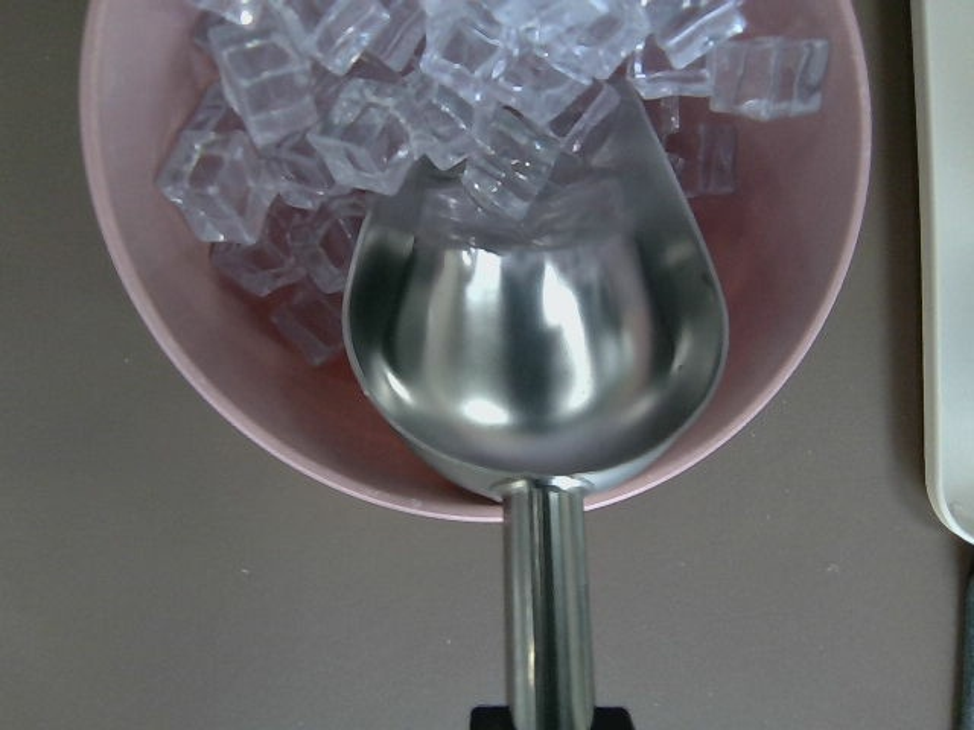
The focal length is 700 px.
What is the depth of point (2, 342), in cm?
24.3
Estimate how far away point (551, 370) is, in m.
0.148
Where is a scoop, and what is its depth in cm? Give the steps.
Position in the image: (539, 371)
Opposite edges: (442, 473), (725, 349)
Apparent size = √((725 − 442)² + (473 − 349)²) = 309 px
Real size ≈ 6.7 cm
Distance = focal length × real size ÷ apparent size = 700 × 6.7 ÷ 309 = 15.2 cm
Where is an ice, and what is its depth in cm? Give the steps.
Position in the image: (766, 76)
Opposite edges: (714, 78), (824, 78)
Apparent size = 824 − 714 = 110 px
Real size ≈ 3.0 cm
Distance = focal length × real size ÷ apparent size = 700 × 3.0 ÷ 110 = 19.1 cm
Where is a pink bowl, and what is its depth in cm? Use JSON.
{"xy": [779, 236], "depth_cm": 21.1}
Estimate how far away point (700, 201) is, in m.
0.239
